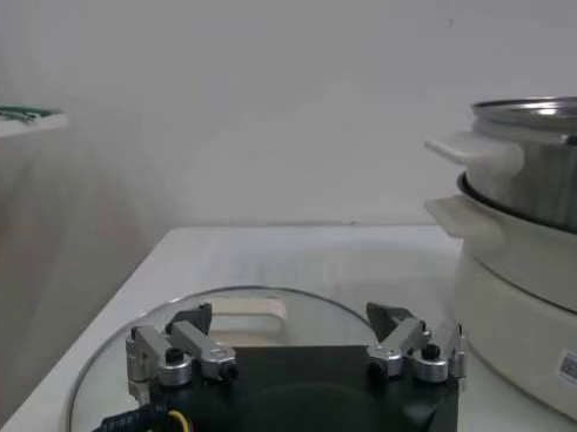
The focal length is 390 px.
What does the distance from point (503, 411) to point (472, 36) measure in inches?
20.31

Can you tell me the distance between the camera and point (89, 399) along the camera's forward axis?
312 mm

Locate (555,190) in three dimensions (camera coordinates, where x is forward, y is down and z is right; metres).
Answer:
(0.258, -0.016, 0.173)

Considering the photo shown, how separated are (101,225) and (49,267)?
154 millimetres

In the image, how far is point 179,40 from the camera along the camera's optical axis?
0.602 meters

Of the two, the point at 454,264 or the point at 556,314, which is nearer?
the point at 556,314

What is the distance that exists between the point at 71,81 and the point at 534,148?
66.7 centimetres

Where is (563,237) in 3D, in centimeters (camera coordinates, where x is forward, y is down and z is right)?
(25.5, 1.4, 17.7)

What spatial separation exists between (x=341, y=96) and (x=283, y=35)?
0.129 meters

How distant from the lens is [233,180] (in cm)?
67.4

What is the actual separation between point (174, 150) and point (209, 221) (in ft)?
0.457

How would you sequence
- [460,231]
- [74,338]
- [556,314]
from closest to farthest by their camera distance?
[556,314] → [460,231] → [74,338]

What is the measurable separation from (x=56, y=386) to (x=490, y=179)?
40.6 centimetres

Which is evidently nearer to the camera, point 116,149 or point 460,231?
point 460,231

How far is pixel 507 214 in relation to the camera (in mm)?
291

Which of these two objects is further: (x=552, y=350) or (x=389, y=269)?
(x=389, y=269)

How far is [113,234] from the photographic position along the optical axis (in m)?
0.717

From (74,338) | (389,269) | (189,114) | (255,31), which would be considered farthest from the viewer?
(74,338)

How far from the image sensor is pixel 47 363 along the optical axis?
831mm

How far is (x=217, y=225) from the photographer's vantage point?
0.699m

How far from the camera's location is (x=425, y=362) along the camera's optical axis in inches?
6.06

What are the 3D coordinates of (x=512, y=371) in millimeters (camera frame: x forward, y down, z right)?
(312, 124, 178)

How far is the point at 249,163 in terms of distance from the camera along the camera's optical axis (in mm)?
664
